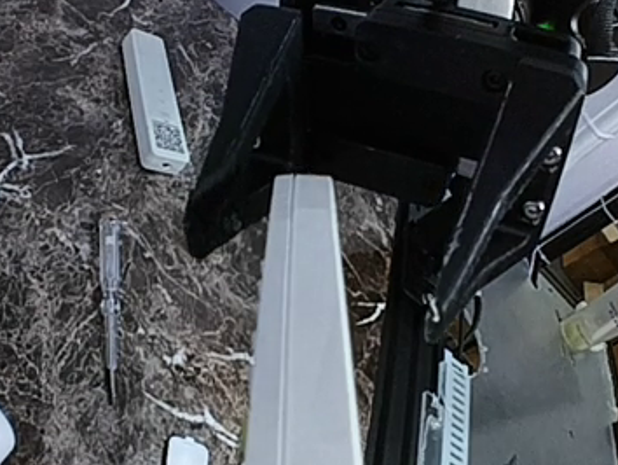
Can you tell how far point (568,98) is from the camera?
a: 99 mm b: 150 mm
-> b
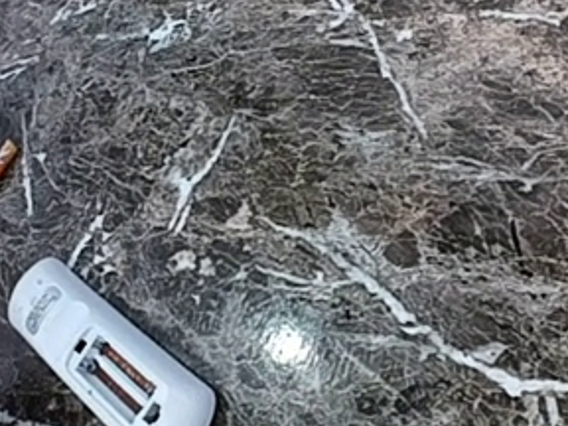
Can you tell how far point (342,60) is from the camera?
a: 738 mm b: 345 mm
-> b
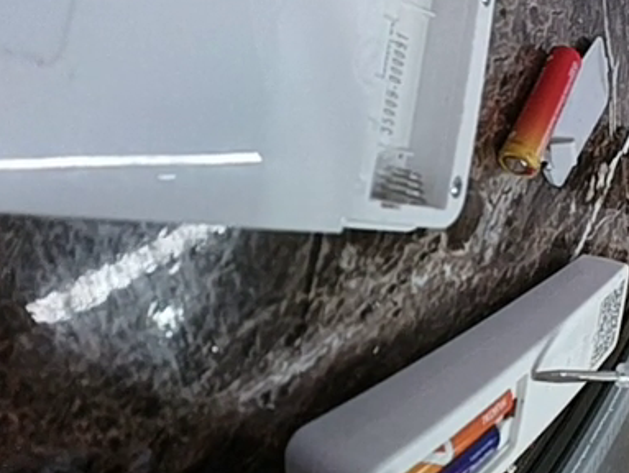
Can you tell how far point (117,339) is from the camera?
a: 120 mm b: 72 mm
-> b
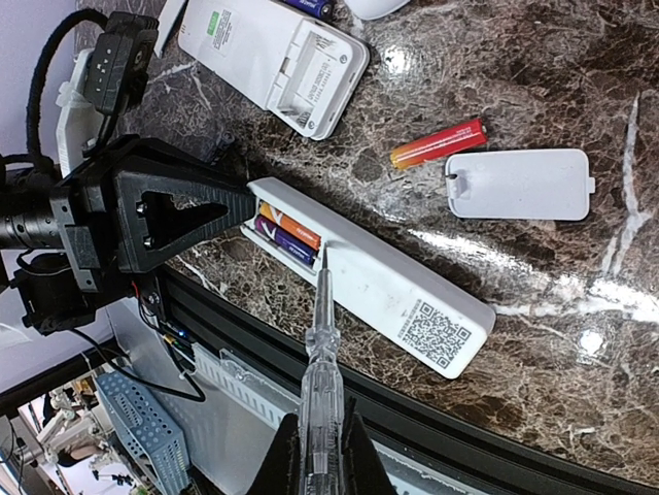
Can you tell how far point (492,268) is from the camera?
a: 219 mm b: 94 mm c: 144 mm
-> c
